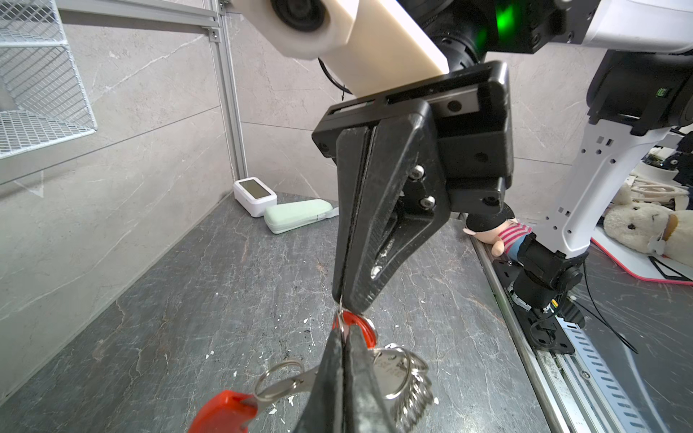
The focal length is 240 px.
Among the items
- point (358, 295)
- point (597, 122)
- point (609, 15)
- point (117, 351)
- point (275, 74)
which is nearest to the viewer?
point (358, 295)

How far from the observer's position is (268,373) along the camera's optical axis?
1.098ft

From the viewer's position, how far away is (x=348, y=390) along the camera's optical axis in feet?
0.219

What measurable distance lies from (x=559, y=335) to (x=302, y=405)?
44.7 cm

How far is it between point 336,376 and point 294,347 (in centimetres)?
36.7

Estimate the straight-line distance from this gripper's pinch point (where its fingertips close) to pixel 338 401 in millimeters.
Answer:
31

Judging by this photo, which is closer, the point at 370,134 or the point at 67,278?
the point at 370,134

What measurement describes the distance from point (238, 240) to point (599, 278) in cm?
84.2

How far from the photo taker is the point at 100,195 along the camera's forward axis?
1.332 feet

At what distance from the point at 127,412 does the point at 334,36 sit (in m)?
0.462

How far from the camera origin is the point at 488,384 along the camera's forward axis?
36.5 cm

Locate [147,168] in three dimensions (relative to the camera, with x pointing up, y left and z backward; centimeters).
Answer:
(6.9, 39.7, -48.5)

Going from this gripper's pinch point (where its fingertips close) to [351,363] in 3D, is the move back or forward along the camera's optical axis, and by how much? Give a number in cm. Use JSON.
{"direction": "back", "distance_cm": 2.1}

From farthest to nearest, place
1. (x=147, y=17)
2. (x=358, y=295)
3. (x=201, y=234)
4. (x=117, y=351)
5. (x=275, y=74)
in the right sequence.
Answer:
(x=275, y=74)
(x=201, y=234)
(x=147, y=17)
(x=117, y=351)
(x=358, y=295)

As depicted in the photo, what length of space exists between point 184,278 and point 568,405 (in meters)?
0.665

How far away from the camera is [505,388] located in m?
0.362

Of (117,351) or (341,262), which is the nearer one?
(341,262)

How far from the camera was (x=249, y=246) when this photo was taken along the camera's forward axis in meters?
0.560

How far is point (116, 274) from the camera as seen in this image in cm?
44.6

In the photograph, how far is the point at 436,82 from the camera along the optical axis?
10.9 centimetres

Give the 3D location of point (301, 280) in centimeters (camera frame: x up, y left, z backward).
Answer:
(-14.4, 9.0, -49.3)

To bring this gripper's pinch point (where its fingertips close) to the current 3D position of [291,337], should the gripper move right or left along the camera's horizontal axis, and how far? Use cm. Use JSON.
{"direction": "left", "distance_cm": 8.9}

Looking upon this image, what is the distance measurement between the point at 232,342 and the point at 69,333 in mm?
250

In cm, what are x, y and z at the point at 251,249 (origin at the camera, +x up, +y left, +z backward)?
(-9.4, 21.6, -55.5)

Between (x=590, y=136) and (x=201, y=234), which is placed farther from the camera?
(x=201, y=234)

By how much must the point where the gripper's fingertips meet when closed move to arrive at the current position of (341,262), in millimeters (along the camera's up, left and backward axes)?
(28, 1, -11)

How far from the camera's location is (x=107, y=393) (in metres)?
0.320
